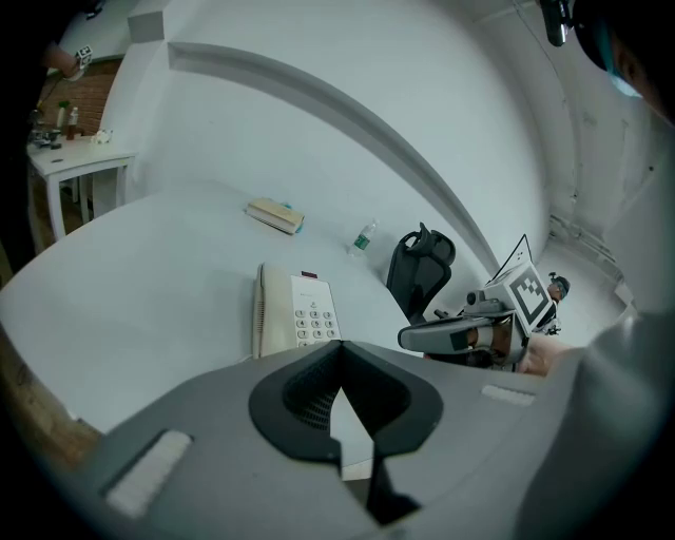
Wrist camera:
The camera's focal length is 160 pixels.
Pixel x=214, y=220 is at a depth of 16.3 inches.
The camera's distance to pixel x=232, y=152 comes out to 29.0 inches.
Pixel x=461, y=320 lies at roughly 6.9 inches from the camera.
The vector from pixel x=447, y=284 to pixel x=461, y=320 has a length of 71.1 inches.
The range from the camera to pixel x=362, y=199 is 41.9 inches.
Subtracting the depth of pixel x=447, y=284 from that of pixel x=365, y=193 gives -22.9 inches.
